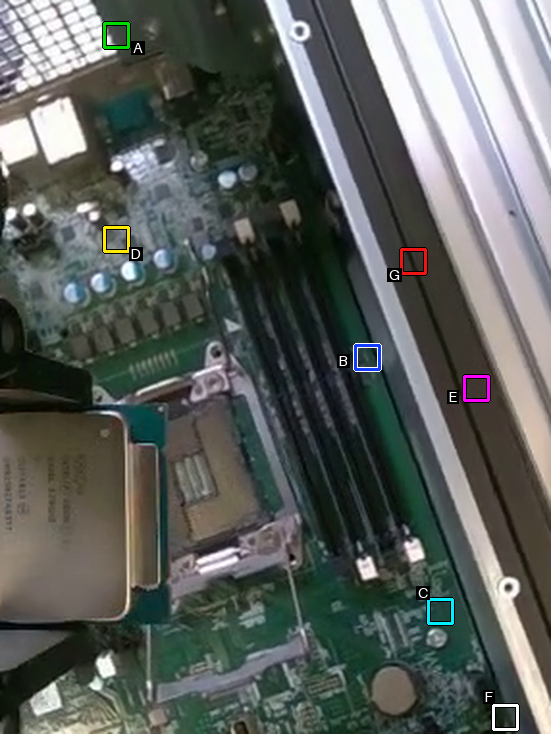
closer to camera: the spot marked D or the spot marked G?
The spot marked G is the nearer one.
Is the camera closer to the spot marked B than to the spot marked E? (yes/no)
No.
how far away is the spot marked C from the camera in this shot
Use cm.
The depth is 31.0 cm.
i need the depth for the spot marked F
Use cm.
About 30.3 cm from the camera.
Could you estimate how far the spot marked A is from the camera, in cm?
Roughly 30.3 cm from the viewpoint.
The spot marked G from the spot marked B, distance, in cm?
It's about 15.4 cm.
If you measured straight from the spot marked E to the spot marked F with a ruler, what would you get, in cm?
Just about 20.2 cm.
